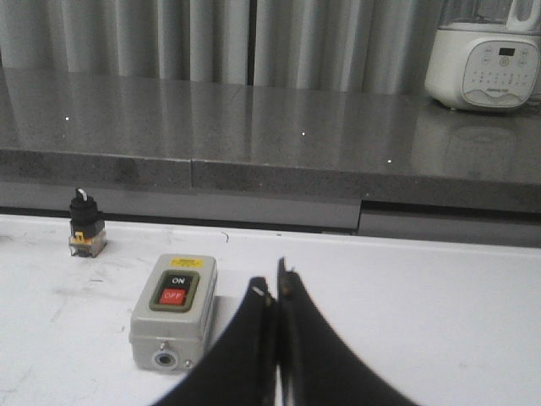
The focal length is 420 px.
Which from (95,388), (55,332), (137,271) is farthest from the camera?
(137,271)

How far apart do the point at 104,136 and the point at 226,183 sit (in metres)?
0.201

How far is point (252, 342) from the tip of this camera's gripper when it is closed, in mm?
38

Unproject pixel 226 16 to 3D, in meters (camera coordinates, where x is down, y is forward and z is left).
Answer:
(-0.450, 1.066, 0.107)

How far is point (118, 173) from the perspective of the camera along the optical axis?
0.531m

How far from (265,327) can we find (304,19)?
1.062 meters

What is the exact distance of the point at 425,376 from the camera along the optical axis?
0.351 meters

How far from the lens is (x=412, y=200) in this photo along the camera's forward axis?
0.529m

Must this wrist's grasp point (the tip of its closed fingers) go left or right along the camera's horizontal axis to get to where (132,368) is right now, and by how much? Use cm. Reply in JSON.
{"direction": "left", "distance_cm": 11.3}

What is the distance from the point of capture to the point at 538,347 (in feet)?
1.276

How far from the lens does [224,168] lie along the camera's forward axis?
52.5 centimetres

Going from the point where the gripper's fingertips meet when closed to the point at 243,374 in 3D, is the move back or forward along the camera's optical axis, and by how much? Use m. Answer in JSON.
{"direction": "back", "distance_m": 0.047}

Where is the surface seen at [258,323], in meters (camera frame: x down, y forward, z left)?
(0.027, 0.086, 0.002)

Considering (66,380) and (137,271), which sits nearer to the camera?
(66,380)

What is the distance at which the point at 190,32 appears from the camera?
106.7cm

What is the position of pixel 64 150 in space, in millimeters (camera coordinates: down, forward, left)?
(-53, 528, 256)

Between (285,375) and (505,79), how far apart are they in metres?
0.920

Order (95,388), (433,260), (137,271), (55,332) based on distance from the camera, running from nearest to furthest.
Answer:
(95,388) < (55,332) < (137,271) < (433,260)

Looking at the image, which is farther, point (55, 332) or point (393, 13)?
point (393, 13)

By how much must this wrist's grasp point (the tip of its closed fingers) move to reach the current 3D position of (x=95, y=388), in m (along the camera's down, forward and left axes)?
(0.117, 0.204, 0.135)

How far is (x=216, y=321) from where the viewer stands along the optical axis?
0.397 metres

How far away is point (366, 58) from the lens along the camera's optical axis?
109.9cm

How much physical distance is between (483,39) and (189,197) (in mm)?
657

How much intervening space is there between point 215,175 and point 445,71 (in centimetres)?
61.5

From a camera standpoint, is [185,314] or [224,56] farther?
[224,56]

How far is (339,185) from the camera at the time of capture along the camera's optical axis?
1.729ft

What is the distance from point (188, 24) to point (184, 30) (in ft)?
0.061
